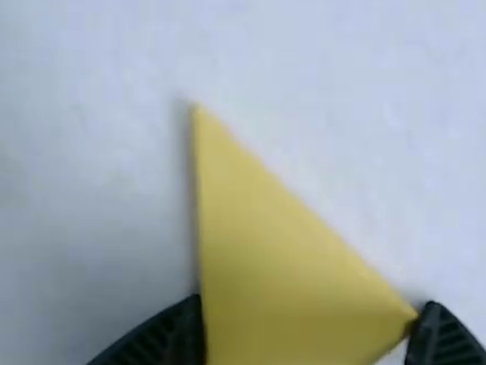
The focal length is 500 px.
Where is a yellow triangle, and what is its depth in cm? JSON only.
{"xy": [300, 316], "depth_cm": 13.0}
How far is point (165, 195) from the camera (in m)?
0.123
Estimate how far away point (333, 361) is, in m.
0.134
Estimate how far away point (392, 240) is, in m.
0.130
